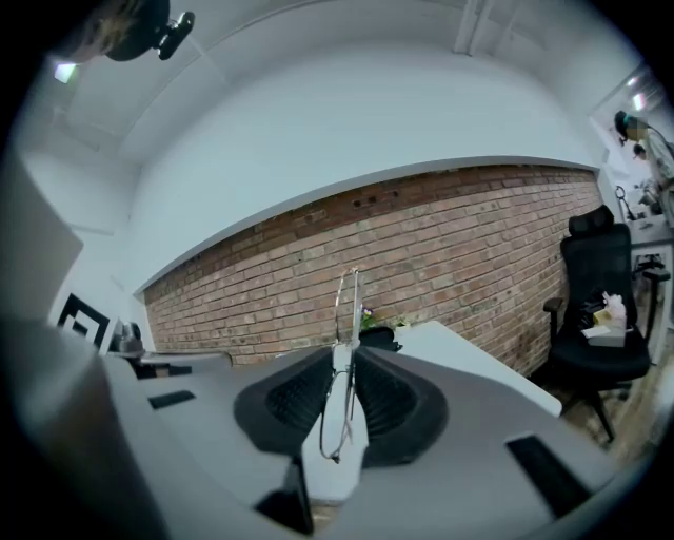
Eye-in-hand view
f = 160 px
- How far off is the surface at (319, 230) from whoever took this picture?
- 75.0 cm
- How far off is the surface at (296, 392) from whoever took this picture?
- 6.5 cm
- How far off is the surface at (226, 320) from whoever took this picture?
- 80.9 cm
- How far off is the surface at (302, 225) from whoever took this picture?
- 76.3 cm
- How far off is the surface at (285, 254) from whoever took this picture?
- 76.9 cm
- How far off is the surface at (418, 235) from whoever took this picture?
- 68.3 cm
